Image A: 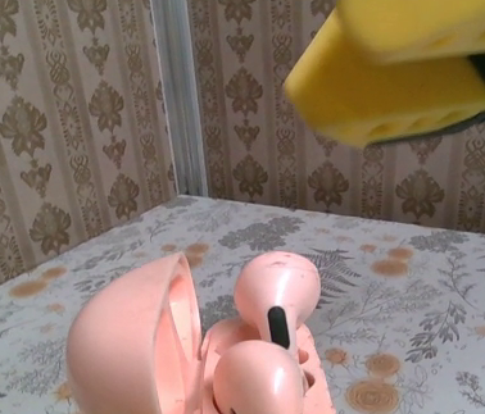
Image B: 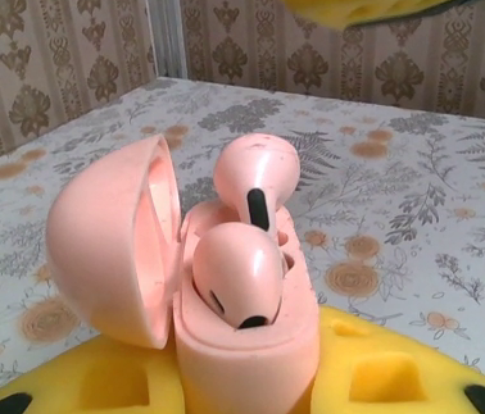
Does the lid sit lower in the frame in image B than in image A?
no
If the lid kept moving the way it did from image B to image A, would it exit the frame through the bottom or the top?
the bottom
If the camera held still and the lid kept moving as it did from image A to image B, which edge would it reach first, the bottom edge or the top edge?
the top edge
